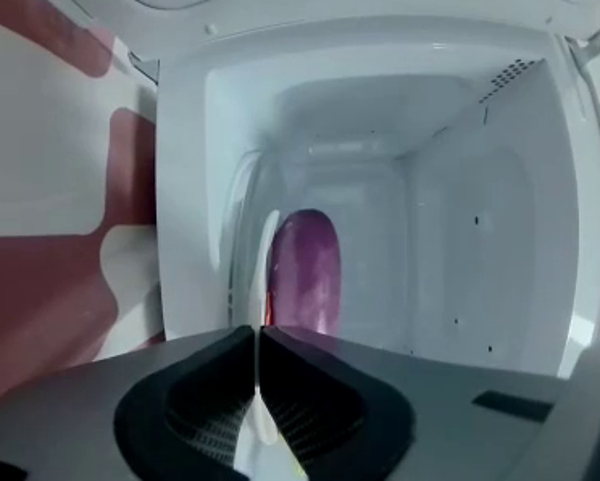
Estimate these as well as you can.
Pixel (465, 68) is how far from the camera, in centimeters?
around 10.3 centimeters

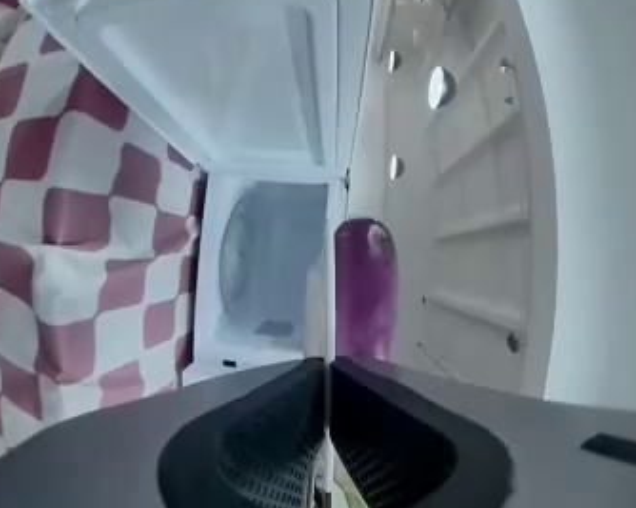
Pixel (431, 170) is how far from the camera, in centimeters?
around 567.2 centimeters

